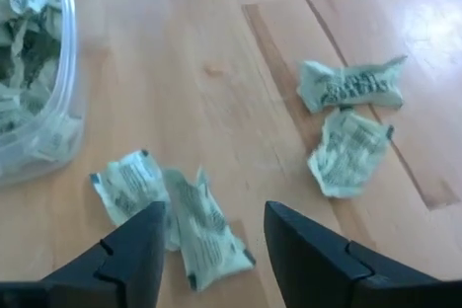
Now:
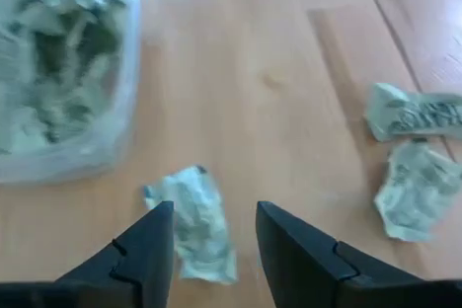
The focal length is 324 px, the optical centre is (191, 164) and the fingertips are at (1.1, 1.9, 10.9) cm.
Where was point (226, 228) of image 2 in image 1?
[169, 201]
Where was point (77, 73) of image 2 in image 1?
[23, 78]
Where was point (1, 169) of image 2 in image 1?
out of view
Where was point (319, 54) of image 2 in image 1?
[254, 43]
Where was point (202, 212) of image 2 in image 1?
[146, 189]
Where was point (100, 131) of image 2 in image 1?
[41, 119]
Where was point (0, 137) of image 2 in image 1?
out of view
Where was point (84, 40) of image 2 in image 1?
[26, 46]
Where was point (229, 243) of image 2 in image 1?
[172, 214]
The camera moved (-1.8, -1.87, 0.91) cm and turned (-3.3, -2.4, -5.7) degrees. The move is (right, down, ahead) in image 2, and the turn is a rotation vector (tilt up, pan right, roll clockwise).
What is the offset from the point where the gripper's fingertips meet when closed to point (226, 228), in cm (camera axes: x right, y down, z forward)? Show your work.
Same point in image 1: (169, 201)
Lens distortion: small
Without the rotation = (169, 201) rotated by (3.3, 2.4, 5.7) degrees = (180, 180)
Parallax in y = 180 - 228 = -48 px
Pixels from centre = 180 - 164 = 16 px
Depth = (focal length * move down - pixels from centre * move ahead) / parallax = (324 * (-1.87) - 16 * 0.91) / (-48) = (-605.88 - 14.56) / (-48) = -620.44 / (-48) = 12.9 cm
Right of the camera = (x - centre x) * depth / focal length = (226 - 191) * 12.9 / 324 = 1.4 cm
Down from the camera = (y - centre y) * depth / focal length = (228 - 164) * 12.9 / 324 = 2.5 cm
Offset = (right, down, depth) - fingertips = (1.4, 2.5, 12.9) - (1.1, 1.9, 10.9) = (0.3, 0.6, 2.0) cm
Is that point where the fingertips would close? no
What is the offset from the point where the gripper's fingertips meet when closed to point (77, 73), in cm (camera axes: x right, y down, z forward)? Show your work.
Same point in image 1: (23, 78)
Lens distortion: small
Without the rotation = (23, 78) rotated by (3.3, 2.4, 5.7) degrees = (47, 44)
Parallax in x = 47 - 77 = -30 px
Pixels from centre = 47 - 191 = -144 px
Depth = (focal length * move right - pixels from centre * move ahead) / parallax = (324 * (-1.8) - (-144) * 0.91) / (-30) = (-583.2 - (-131.04)) / (-30) = -452.16 / (-30) = 15.1 cm
Right of the camera = (x - centre x) * depth / focal length = (77 - 191) * 15.1 / 324 = -5.3 cm
Down from the camera = (y - centre y) * depth / focal length = (73 - 164) * 15.1 / 324 = -4.2 cm
Offset = (right, down, depth) - fingertips = (-5.3, -4.2, 15.1) - (1.1, 1.9, 10.9) = (-6.4, -6.1, 4.2) cm
Is that point where the fingertips would close? no
